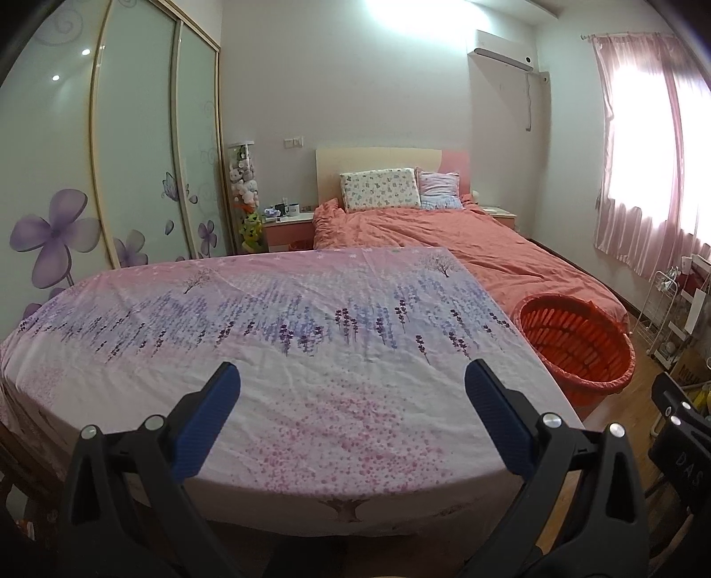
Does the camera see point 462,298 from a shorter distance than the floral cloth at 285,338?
No.

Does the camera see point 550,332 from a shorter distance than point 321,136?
Yes.

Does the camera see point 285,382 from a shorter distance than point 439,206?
Yes.

